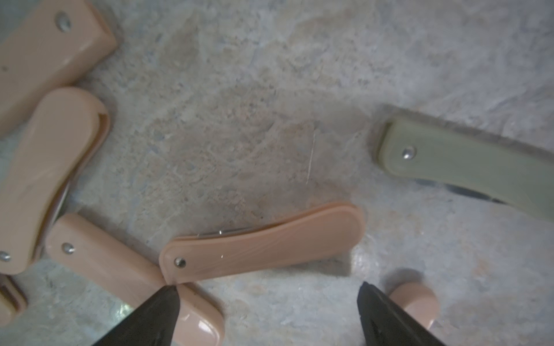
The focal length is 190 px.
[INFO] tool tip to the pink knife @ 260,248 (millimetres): 21
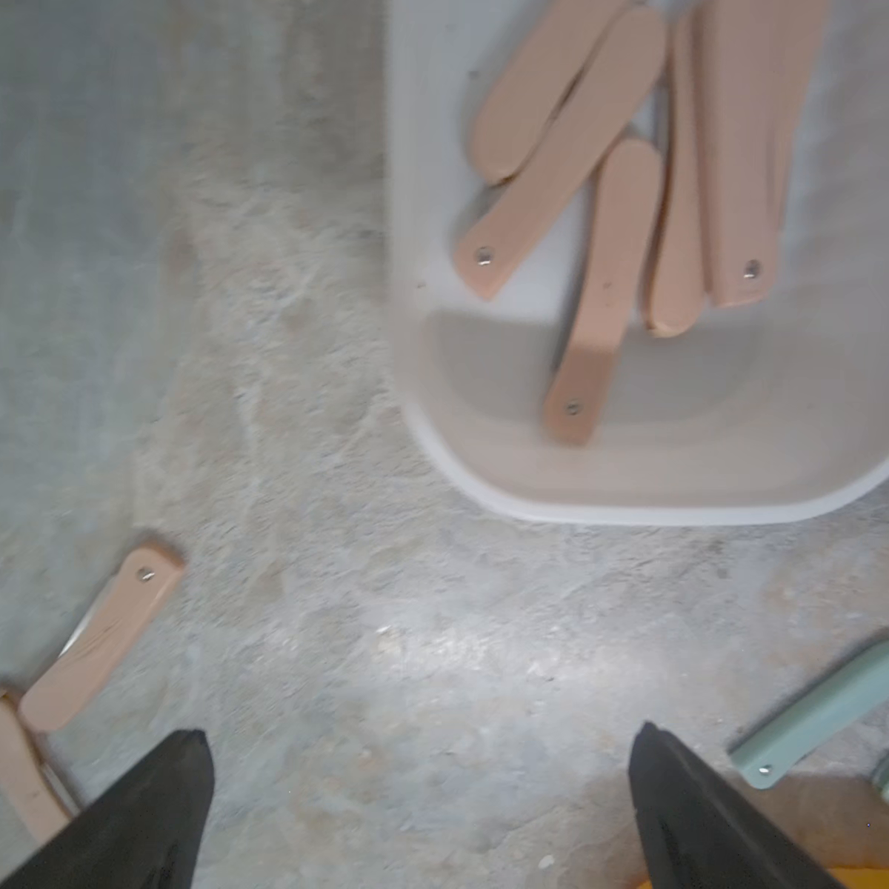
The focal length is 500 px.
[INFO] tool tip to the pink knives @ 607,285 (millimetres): 154
